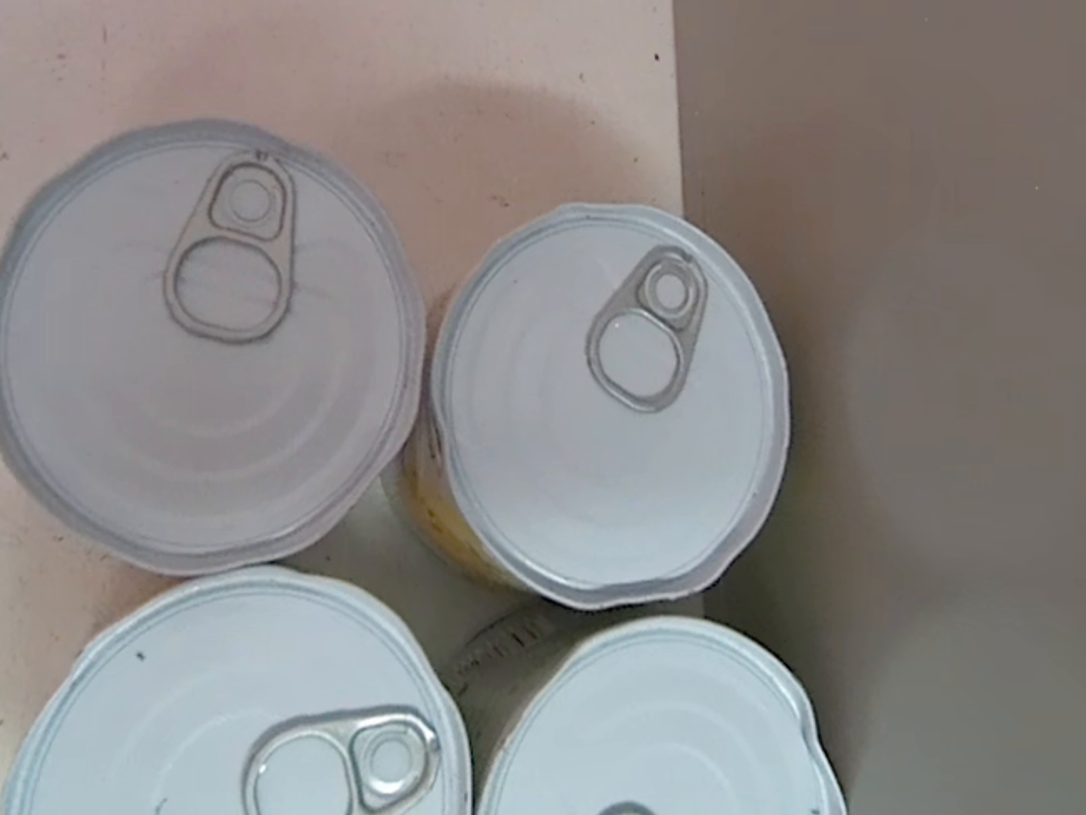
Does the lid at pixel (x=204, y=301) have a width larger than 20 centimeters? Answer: no
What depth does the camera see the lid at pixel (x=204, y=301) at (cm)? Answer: From where the picture was taken, the lid at pixel (x=204, y=301) is about 19.8 centimeters away.
